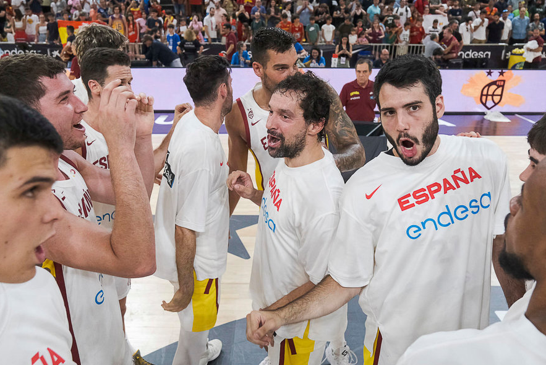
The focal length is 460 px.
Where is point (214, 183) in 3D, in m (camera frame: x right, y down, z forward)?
(-0.39, 0.00, 3.01)

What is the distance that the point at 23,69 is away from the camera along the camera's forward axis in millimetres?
2092

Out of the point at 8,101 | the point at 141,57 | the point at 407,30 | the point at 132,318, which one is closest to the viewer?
the point at 8,101

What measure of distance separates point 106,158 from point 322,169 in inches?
63.8

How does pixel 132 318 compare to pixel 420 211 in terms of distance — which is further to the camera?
pixel 132 318

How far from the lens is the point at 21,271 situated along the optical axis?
1178 mm

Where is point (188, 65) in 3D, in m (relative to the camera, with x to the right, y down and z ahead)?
(-0.58, -0.80, 3.09)

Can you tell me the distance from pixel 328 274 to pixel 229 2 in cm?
1610

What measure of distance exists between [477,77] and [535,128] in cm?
1016

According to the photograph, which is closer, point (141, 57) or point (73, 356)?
point (73, 356)

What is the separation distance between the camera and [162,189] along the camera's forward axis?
3.16 metres

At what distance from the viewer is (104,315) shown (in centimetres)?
216

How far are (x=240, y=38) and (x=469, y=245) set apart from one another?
13.8 m

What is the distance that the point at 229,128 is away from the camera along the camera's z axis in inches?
151

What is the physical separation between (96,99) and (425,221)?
240 cm

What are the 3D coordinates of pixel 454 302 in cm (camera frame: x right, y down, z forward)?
(86, 57, 219)

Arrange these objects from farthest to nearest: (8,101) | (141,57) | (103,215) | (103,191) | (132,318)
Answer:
1. (141,57)
2. (132,318)
3. (103,215)
4. (103,191)
5. (8,101)

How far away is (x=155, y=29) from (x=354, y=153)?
12963 millimetres

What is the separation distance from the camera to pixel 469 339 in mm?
1175

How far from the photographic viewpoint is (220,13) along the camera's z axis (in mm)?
15596

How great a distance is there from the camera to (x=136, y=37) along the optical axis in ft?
49.1

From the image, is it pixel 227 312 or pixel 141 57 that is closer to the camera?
pixel 227 312

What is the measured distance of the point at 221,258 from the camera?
3.10 m
